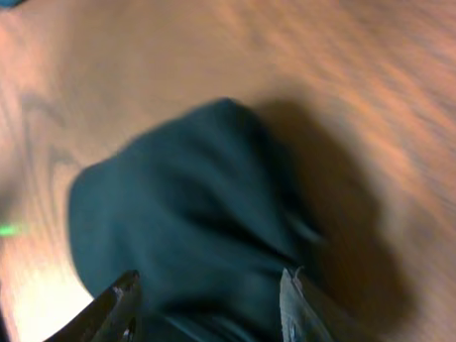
How far ahead of your fingertips is the black fabric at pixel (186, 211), counting only the way the gripper faces? Tell me briefly. Answer: 0.096 m or so.
Which way should I jog the tool to line it up with the black fabric, left or right? Tell me briefly. Answer: Hmm, left.
